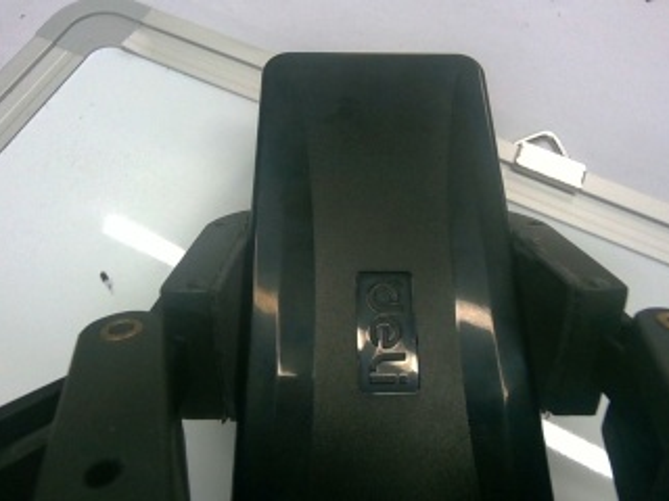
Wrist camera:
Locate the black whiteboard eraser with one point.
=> [377, 259]
